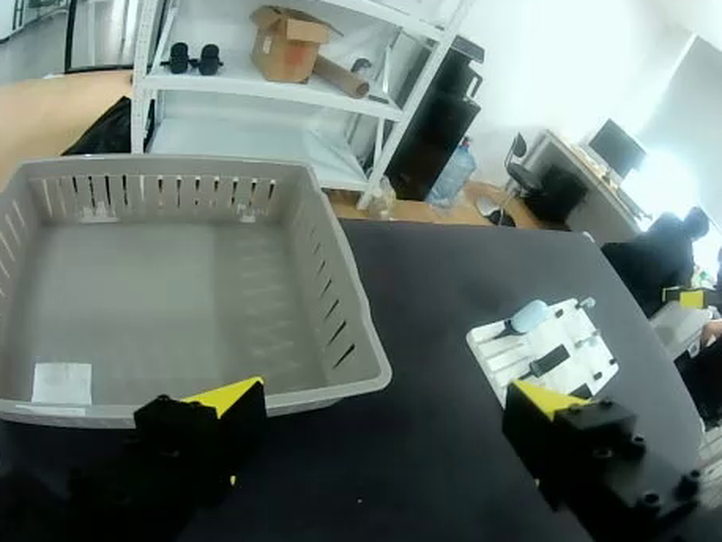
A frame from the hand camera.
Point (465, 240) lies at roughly 0.49 m from the camera.
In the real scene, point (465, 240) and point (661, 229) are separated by 1.77 m, point to point.
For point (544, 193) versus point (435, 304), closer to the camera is point (435, 304).
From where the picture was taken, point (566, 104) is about 2.00 m away.
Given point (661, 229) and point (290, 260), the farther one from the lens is point (661, 229).
